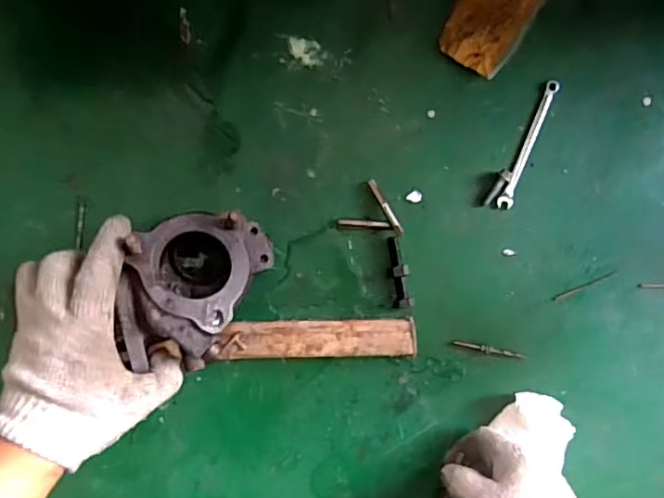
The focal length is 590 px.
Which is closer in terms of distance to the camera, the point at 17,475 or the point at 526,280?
the point at 17,475

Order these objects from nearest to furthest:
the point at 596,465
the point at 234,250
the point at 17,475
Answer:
the point at 17,475
the point at 234,250
the point at 596,465

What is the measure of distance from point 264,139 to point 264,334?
0.594 feet

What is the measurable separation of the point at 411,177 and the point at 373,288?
11.2 centimetres

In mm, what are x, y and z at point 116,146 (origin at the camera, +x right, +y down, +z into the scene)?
(-195, -93, 576)

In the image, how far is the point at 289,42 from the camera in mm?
571

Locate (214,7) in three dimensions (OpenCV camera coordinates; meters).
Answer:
(-0.106, -0.223, 0.582)

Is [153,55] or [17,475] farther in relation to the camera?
[153,55]

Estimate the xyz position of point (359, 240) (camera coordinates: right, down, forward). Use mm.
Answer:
(27, -7, 560)

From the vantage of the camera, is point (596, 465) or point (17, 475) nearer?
point (17, 475)

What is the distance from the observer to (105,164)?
574 millimetres

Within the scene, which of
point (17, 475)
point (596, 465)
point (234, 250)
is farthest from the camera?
point (596, 465)

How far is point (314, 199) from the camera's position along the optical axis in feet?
1.859

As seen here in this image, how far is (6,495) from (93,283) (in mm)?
141

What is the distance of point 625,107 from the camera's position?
0.564 metres

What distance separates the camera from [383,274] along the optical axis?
559mm

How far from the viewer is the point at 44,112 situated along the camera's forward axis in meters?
0.587

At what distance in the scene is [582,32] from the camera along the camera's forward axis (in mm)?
567

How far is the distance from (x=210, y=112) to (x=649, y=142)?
0.423 meters

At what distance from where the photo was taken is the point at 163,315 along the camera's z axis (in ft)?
1.508

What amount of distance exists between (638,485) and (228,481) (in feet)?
1.298

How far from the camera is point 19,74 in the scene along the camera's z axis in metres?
0.593

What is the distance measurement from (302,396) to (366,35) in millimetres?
347
